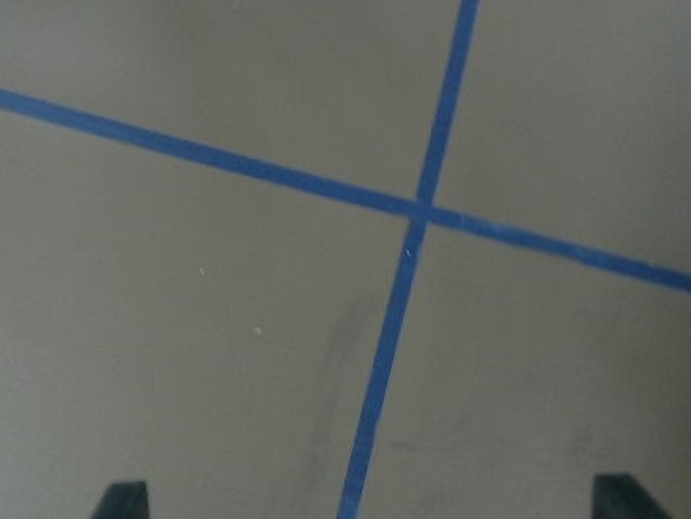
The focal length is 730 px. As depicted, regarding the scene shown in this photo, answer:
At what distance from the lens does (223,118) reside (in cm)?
36.5

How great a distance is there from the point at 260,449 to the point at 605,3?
30.5 cm

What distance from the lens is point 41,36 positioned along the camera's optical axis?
0.353 metres

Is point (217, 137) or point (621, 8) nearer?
point (217, 137)

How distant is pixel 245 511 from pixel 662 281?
0.813 ft

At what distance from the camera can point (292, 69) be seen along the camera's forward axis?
1.227ft

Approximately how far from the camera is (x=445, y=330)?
14.77 inches

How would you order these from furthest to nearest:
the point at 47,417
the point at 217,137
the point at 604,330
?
the point at 604,330 > the point at 217,137 > the point at 47,417

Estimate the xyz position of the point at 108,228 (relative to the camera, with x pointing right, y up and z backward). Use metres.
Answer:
(-0.116, 0.015, -0.351)

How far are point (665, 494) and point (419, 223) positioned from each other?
0.189 meters

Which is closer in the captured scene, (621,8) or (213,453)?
(213,453)

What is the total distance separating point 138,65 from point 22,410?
0.177m

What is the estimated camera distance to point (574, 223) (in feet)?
1.290

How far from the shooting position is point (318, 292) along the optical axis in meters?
0.366

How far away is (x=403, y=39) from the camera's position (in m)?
0.386

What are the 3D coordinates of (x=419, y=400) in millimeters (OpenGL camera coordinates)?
(37, -71, -370)

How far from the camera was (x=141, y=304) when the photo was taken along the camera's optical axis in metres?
0.350

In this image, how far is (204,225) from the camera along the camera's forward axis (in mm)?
359

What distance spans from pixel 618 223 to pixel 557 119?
2.54 inches

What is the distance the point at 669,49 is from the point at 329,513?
312mm

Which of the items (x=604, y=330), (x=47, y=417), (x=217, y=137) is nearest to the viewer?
(x=47, y=417)

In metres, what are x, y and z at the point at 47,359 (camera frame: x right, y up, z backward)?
(-0.141, -0.048, -0.341)

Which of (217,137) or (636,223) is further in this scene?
(636,223)
